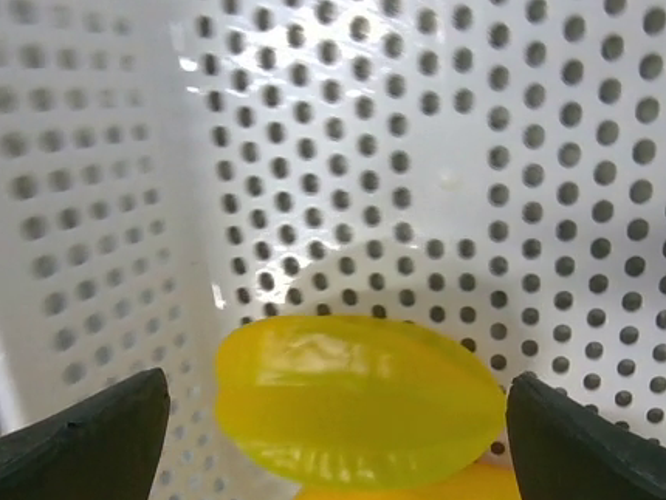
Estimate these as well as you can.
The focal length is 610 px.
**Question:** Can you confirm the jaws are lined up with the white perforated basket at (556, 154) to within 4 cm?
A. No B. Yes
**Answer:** A.

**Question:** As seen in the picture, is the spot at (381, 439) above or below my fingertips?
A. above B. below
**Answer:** B.

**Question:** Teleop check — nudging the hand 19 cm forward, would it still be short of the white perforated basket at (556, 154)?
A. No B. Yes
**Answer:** A.

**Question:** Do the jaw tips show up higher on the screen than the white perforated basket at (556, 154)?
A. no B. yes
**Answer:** A.

